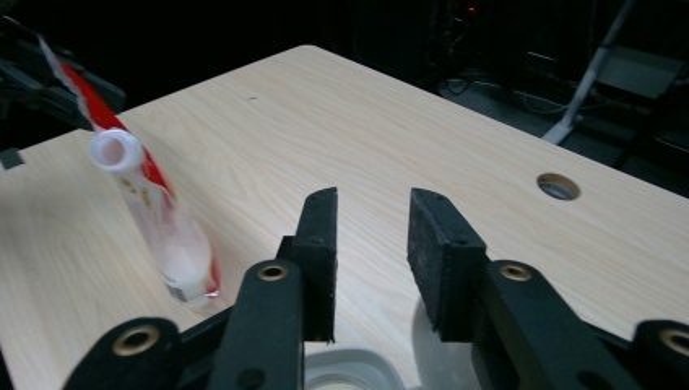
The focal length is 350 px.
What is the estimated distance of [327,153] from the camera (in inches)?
18.48

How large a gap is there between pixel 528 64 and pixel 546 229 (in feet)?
5.866

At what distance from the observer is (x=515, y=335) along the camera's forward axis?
5.6 cm

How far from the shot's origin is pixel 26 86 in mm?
273

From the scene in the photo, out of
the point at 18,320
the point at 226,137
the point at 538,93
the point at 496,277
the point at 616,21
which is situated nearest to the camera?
the point at 496,277

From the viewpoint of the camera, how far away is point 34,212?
1.281 ft

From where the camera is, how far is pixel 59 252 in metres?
0.352

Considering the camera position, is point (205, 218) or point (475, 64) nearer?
point (205, 218)

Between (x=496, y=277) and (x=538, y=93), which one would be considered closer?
(x=496, y=277)

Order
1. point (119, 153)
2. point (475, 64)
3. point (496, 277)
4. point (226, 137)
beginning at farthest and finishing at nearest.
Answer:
1. point (475, 64)
2. point (226, 137)
3. point (119, 153)
4. point (496, 277)

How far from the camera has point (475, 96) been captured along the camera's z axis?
1.800 meters

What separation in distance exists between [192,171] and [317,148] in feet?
0.530

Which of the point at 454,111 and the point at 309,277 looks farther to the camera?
the point at 454,111

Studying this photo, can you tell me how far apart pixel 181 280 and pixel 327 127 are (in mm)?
315

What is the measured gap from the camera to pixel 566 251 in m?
0.359

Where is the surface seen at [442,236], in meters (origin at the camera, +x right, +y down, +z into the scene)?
(0.022, 0.009, 0.077)

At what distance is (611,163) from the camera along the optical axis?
139.7cm

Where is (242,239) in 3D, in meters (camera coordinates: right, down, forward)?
(-0.105, 0.047, 0.366)

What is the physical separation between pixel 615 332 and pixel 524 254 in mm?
94

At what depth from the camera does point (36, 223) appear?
14.93 inches

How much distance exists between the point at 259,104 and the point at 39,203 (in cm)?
30.5

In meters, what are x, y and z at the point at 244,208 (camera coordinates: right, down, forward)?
(-0.112, 0.016, 0.397)

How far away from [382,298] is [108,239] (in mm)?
288
